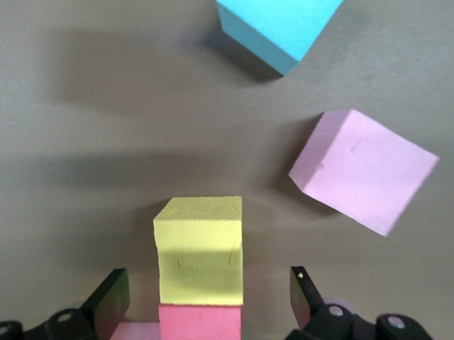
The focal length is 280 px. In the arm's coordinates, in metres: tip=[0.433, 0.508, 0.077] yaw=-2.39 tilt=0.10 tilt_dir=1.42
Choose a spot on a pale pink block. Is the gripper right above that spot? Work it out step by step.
Pale pink block: pixel (357, 166)
Where the gripper would land: (214, 256)
Offset right in the image: about 0.090 m
Offset up in the image: about 0.060 m
Image right, in the arm's axes = (cos(yaw), sin(yaw)) = (cos(-2.39), sin(-2.39)) = (-0.731, -0.683)
Image up, in the arm's axes = (-sin(yaw), cos(yaw)) = (0.683, -0.731)
Move = offset right * image right + offset up * image up = 0.090 * (-0.731, -0.683) + 0.060 * (0.683, -0.731) = (-0.025, -0.105) m
Target = tip + move = (0.433, 0.508) + (-0.025, -0.105) = (0.408, 0.403) m
Length of the move = sqrt((-0.025)^2 + (-0.105)^2) = 0.108 m
Lined up (within 0.02 m)? 0.108 >= 0.02, so no
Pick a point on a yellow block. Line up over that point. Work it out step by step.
Yellow block: pixel (197, 229)
Where the gripper would land: (214, 256)
Offset right in the image: about -0.011 m
Offset up in the image: about 0.019 m
Image right, in the arm's axes = (cos(yaw), sin(yaw)) = (cos(-2.39), sin(-2.39)) = (-0.731, -0.683)
Image up, in the arm's axes = (-sin(yaw), cos(yaw)) = (0.683, -0.731)
Move = offset right * image right + offset up * image up = -0.011 * (-0.731, -0.683) + 0.019 * (0.683, -0.731) = (0.021, -0.006) m
Target = tip + move = (0.433, 0.508) + (0.021, -0.006) = (0.454, 0.502) m
Length of the move = sqrt(0.021^2 + (-0.006)^2) = 0.022 m
Lined up before moving (within 0.02 m)? 0.022 >= 0.02, so no
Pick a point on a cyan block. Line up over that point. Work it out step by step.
Cyan block: pixel (278, 30)
Where the gripper would land: (214, 256)
Offset right in the image: about 0.041 m
Offset up in the image: about 0.140 m
Image right, in the arm's axes = (cos(yaw), sin(yaw)) = (cos(-2.39), sin(-2.39)) = (-0.731, -0.683)
Image up, in the arm's axes = (-sin(yaw), cos(yaw)) = (0.683, -0.731)
Move = offset right * image right + offset up * image up = 0.041 * (-0.731, -0.683) + 0.140 * (0.683, -0.731) = (0.066, -0.130) m
Target = tip + move = (0.433, 0.508) + (0.066, -0.130) = (0.499, 0.378) m
Length of the move = sqrt(0.066^2 + (-0.130)^2) = 0.146 m
Lined up before moving (within 0.02 m)? 0.146 >= 0.02, so no
